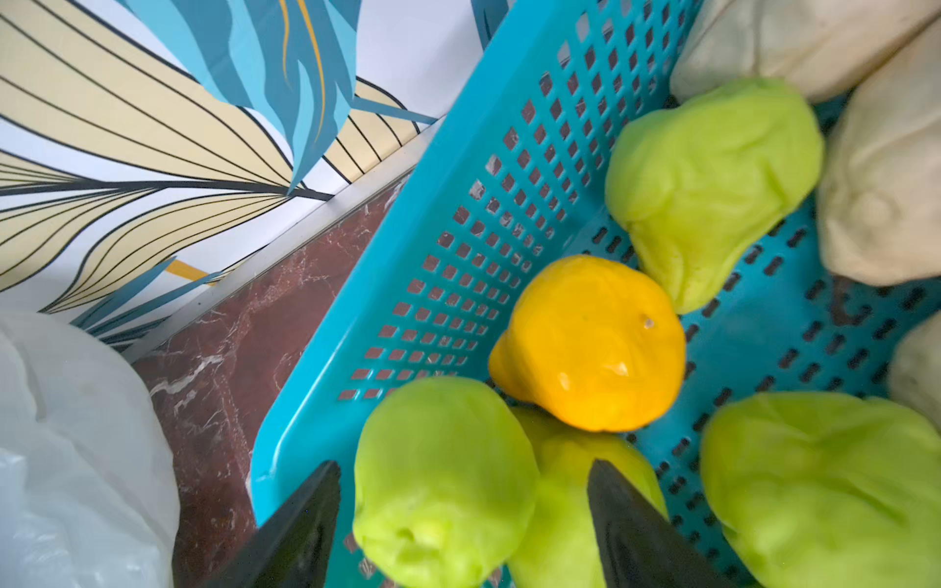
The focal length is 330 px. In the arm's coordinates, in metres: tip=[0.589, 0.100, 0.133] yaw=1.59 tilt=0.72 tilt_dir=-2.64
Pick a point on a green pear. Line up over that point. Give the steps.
Green pear: pixel (442, 483)
Spot straight below the gripper: (474, 468)
Error right in the image ≈ -0.008 m
Error up in the image ≈ -0.003 m
Image right, in the arm's axes = (cos(yaw), sin(yaw)) = (cos(1.59), sin(1.59)) = (-0.019, 1.000)
Image up, in the arm's axes = (-sin(yaw), cos(yaw)) = (-1.000, -0.019)
Move = error right × image right + error up × image up = -0.008 × (-0.019, 1.000) + (-0.003) × (-1.000, -0.019) = (0.003, -0.008) m
Goal = tip + move = (0.589, 0.100) + (0.003, -0.008) = (0.592, 0.092) m
Distance to move = √(0.003² + (-0.008)²) = 0.009 m
Lined up to begin with (within 0.02 m)? 0.009 < 0.02, so yes
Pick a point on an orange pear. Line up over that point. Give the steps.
Orange pear: pixel (590, 346)
Spot straight below the gripper: (474, 468)
Error right in the image ≈ 0.035 m
Error up in the image ≈ 0.035 m
Image right, in the arm's axes = (cos(yaw), sin(yaw)) = (cos(1.59), sin(1.59)) = (-0.019, 1.000)
Image up, in the arm's axes = (-sin(yaw), cos(yaw)) = (-1.000, -0.019)
Move = error right × image right + error up × image up = 0.035 × (-0.019, 1.000) + 0.035 × (-1.000, -0.019) = (-0.036, 0.034) m
Goal = tip + move = (0.589, 0.100) + (-0.036, 0.034) = (0.553, 0.134) m
Distance to move = √((-0.036)² + 0.034²) = 0.050 m
Lined up to begin with (within 0.02 m)? 0.050 ≥ 0.02, so no
